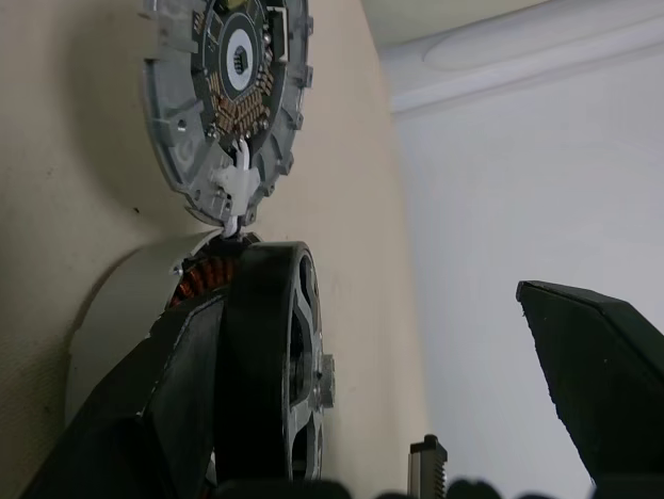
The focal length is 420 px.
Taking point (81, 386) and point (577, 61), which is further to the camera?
point (577, 61)

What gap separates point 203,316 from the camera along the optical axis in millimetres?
81

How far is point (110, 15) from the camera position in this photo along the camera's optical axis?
126 mm

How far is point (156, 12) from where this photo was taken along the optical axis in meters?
0.088

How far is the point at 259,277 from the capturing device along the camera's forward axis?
0.320ft

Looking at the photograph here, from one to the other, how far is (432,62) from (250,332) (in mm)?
995

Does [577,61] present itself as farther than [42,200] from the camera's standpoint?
Yes

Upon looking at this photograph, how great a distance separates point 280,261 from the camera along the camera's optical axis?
4.01 inches

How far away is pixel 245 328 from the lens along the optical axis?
8.8 cm

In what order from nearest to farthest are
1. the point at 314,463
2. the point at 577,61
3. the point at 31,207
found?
the point at 31,207, the point at 314,463, the point at 577,61

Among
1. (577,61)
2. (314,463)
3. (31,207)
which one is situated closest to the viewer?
(31,207)

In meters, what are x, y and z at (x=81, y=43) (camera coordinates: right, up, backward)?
(-0.069, 0.057, -0.113)

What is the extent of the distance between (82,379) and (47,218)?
0.039 m

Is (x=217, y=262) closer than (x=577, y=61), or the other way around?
(x=217, y=262)

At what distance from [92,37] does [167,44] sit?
0.043m

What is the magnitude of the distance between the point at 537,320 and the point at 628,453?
35 mm

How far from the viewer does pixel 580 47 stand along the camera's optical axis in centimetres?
84.6

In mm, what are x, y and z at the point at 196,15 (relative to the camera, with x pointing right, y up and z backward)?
(-33, 57, -101)

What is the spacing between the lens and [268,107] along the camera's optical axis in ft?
0.473

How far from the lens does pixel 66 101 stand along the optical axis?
106 mm

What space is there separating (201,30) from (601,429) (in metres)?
0.121

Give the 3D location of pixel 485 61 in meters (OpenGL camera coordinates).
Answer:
(0.335, 0.412, -0.914)
